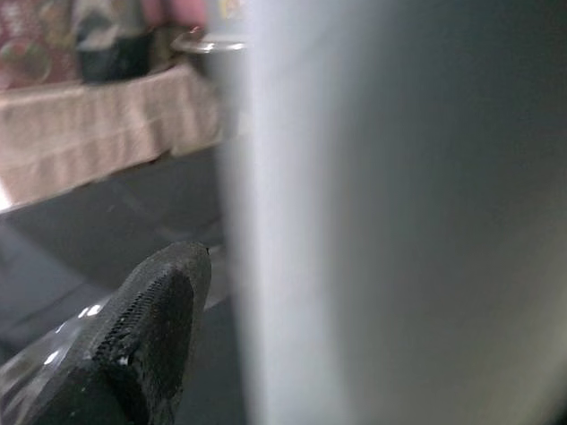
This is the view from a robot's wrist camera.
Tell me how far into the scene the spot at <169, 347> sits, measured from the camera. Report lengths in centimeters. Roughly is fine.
Approximately 7 centimeters

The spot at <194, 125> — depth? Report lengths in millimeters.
Approximately 924 millimeters

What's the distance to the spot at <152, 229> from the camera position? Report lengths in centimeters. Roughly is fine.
Approximately 36 centimeters

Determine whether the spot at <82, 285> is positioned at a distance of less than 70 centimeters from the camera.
Yes

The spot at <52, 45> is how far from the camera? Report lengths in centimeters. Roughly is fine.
Approximately 66 centimeters

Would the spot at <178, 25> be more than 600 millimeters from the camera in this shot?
Yes

